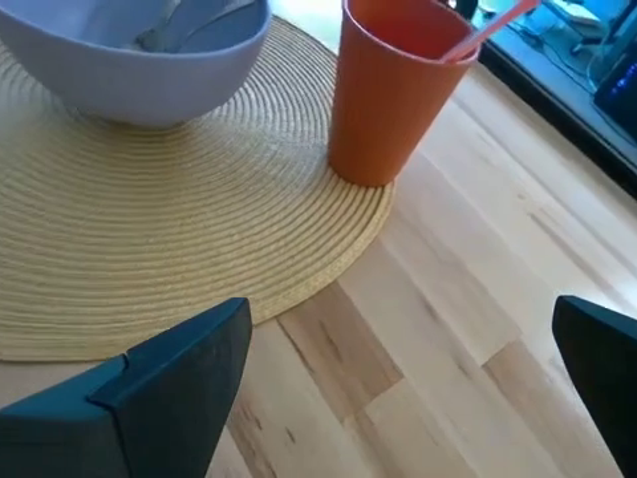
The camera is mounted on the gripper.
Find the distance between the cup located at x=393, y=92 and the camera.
about 0.230 metres
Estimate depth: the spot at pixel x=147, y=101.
about 0.237 metres
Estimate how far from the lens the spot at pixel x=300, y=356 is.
about 0.218 metres
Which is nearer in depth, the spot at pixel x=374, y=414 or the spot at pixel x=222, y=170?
the spot at pixel x=374, y=414
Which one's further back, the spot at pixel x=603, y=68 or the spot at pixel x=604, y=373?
the spot at pixel x=603, y=68
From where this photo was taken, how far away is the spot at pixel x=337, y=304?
about 0.241 metres
